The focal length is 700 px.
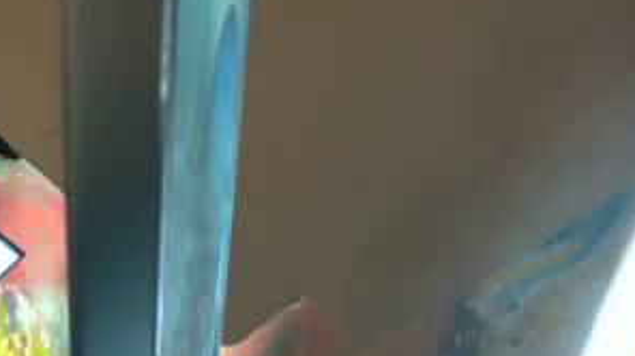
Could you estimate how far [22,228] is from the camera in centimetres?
245.1

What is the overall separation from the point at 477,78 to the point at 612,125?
0.584ft

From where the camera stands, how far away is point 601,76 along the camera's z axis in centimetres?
91.4

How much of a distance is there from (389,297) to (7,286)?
1992 mm

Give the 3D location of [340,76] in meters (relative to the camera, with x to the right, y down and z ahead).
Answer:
(0.024, -0.127, 0.892)

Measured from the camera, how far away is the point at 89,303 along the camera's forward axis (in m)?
0.055

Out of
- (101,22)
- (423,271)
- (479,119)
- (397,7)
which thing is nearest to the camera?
(101,22)

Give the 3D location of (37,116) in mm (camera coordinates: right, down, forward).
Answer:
(-379, -84, 896)

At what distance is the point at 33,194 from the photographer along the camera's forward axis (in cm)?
242.8

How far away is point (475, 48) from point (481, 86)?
4.9cm

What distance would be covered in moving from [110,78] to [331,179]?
2.922ft

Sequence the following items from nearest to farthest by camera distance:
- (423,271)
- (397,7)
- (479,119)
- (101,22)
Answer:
(101,22)
(397,7)
(479,119)
(423,271)

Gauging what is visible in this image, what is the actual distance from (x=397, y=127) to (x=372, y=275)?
0.212 m

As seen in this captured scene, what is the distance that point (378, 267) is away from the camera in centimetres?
98.6

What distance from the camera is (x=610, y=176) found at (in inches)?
37.77

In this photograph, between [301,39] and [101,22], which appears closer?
[101,22]

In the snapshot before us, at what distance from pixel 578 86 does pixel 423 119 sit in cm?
18.4

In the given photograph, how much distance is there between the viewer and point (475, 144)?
933 millimetres

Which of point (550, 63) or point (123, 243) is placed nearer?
point (123, 243)

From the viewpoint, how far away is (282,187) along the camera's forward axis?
3.086ft

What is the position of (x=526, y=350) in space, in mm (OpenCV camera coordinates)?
(795, 676, 2907)

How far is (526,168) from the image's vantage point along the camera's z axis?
0.949m

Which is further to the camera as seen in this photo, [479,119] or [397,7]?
[479,119]
